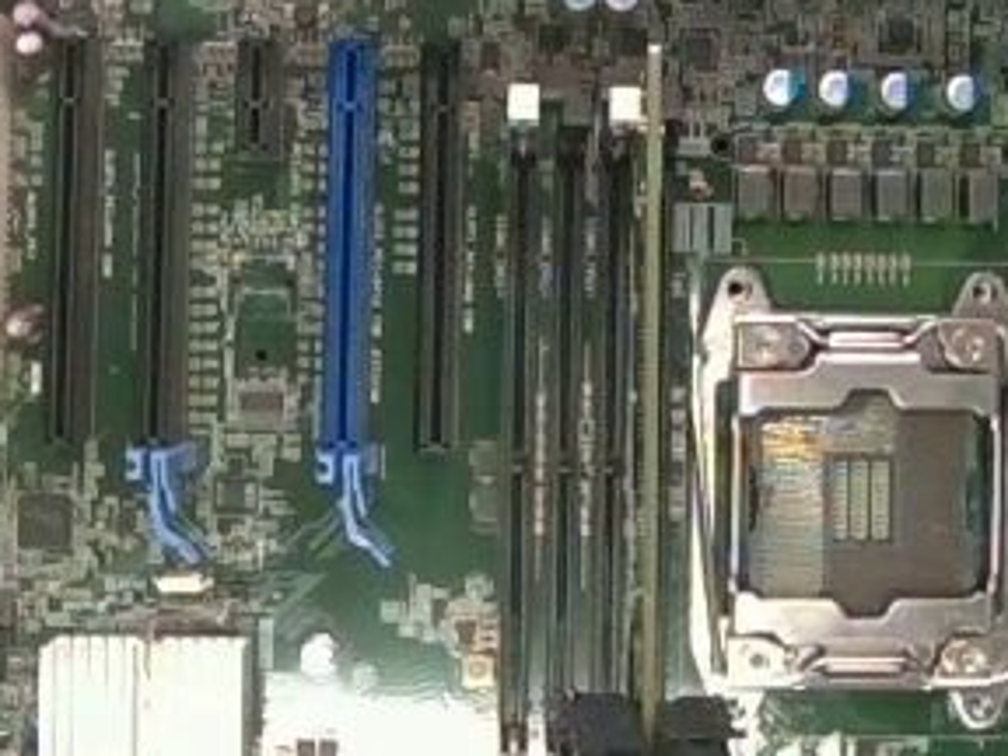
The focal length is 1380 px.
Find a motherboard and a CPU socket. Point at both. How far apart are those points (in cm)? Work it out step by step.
Motherboard: pixel (428, 306), depth ≈ 30.9 cm
CPU socket: pixel (866, 551), depth ≈ 31.0 cm
Offset in the image plane ≈ 11.3 cm
Depth offset = 31.0 − 30.9 = 0.1 cm
Distance = √(offset in the image plane² + depth offset²) = √(11.3² + 0.1²) = 11.3 cm
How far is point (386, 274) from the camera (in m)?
0.311
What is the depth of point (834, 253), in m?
0.315
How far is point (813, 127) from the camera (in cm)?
31.6
